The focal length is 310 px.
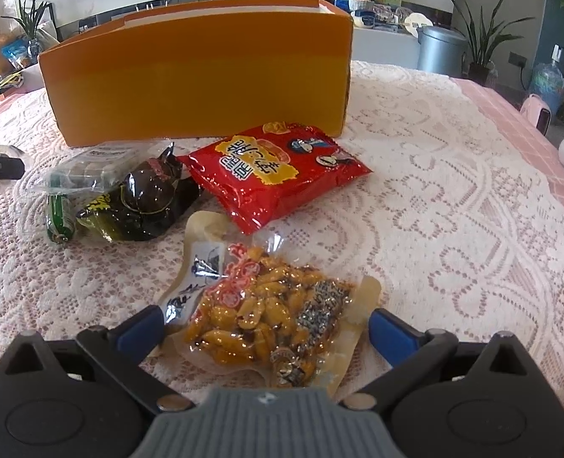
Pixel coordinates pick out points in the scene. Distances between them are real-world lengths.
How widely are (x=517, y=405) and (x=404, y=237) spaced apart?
6.32 inches

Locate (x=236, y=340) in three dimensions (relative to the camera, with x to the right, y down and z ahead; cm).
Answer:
(-1.9, 4.7, 12.8)

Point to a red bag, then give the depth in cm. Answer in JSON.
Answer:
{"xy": [276, 172], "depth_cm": 20.2}

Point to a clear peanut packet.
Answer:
[268, 315]

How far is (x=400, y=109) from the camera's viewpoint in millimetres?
344

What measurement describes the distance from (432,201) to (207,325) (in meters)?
0.187

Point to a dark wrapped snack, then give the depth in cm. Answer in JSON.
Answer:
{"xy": [141, 205], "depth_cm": 18.6}

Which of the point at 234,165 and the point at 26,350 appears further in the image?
the point at 234,165

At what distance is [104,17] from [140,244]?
81.97 inches

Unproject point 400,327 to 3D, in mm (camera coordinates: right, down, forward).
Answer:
(45, 36, 108)

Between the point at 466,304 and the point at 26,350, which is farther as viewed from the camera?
the point at 466,304

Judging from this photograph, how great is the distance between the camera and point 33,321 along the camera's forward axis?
144 mm

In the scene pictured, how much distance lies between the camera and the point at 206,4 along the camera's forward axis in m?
0.343

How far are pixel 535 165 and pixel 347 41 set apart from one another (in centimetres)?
27.3

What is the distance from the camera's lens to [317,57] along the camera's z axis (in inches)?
8.84

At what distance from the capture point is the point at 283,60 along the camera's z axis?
0.228 m

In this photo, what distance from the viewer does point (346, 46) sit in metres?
0.218

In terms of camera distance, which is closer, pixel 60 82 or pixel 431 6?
pixel 60 82

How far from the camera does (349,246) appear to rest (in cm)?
19.3

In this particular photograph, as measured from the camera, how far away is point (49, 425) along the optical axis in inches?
1.56
